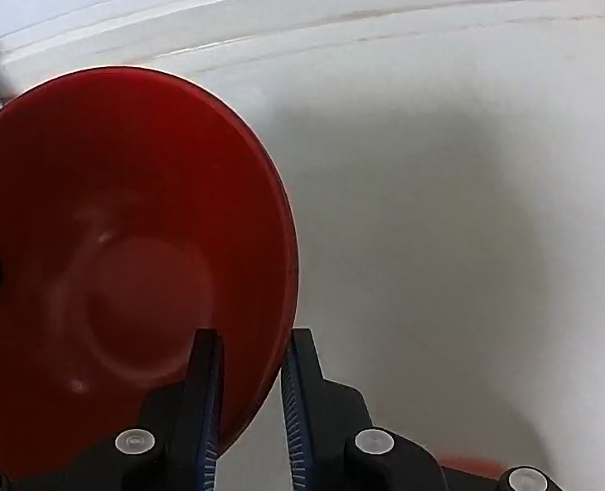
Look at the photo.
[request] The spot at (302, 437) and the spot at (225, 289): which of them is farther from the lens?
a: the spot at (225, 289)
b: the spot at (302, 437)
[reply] a: the spot at (225, 289)
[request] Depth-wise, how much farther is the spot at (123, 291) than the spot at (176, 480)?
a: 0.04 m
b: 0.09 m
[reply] b: 0.09 m
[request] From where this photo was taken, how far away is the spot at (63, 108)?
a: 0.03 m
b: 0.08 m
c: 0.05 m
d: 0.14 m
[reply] d: 0.14 m
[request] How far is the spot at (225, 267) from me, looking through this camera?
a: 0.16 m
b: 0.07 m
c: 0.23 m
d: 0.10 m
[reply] a: 0.16 m
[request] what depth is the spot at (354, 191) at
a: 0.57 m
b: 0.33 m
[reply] b: 0.33 m
